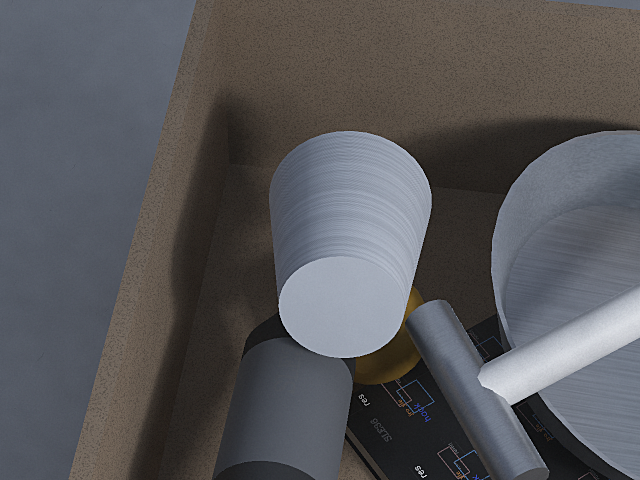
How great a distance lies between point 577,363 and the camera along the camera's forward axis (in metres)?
0.82

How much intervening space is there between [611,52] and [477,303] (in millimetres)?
178

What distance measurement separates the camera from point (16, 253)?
40.80 inches

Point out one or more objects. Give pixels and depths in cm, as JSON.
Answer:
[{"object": "bottle", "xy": [285, 410], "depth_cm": 80.6}]

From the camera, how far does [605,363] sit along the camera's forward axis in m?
0.91

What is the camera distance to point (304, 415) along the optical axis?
0.81m

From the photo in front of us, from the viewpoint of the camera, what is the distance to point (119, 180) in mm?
1075

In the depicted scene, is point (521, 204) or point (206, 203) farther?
point (206, 203)

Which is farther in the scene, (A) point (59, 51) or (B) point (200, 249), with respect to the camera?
(A) point (59, 51)

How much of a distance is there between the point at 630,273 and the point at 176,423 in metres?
0.28

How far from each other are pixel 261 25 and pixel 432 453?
0.28 m

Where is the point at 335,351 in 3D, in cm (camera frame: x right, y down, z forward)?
(0.8, 5.7, 82.7)

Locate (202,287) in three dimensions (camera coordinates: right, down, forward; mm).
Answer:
(-74, 30, 1018)

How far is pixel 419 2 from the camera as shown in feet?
3.09

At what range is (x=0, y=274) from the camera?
40.39 inches

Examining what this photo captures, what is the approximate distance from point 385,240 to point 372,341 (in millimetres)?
53

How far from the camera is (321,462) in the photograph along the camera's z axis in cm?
79.4

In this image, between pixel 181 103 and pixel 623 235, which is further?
pixel 623 235
